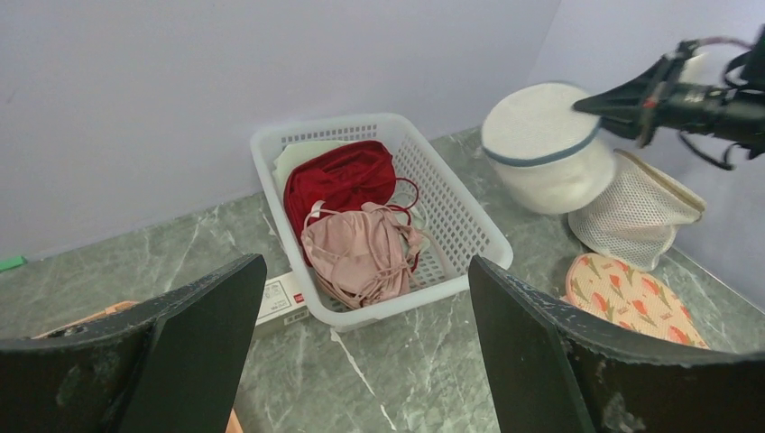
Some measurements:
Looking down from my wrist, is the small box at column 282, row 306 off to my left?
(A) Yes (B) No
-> (A)
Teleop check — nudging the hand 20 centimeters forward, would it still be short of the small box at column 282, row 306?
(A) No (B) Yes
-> (A)
